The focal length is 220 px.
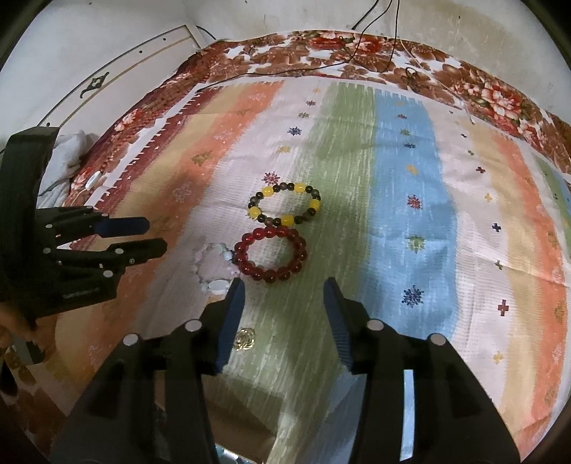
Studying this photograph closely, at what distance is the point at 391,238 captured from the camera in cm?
22.0

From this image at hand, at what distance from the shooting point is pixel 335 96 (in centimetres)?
39.9

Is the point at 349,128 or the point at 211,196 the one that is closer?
the point at 211,196

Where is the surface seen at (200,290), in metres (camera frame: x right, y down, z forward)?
(-0.090, 0.063, 0.216)

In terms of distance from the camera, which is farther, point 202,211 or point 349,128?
point 349,128

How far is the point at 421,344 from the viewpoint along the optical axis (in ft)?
0.218

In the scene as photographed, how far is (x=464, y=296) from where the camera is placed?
169 millimetres

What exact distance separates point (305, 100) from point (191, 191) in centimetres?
29.8

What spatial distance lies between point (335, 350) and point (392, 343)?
0.410 ft

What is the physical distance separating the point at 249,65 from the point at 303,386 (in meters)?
0.817

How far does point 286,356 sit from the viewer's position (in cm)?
17.4

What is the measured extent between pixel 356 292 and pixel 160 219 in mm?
270

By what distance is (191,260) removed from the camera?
0.774ft

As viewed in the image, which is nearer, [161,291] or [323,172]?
[161,291]

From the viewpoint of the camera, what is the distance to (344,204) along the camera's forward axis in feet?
0.831

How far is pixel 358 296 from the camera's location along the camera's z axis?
0.196 metres

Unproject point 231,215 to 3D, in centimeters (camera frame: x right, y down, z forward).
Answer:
(-6.7, -1.8, 26.4)

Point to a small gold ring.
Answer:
(244, 339)
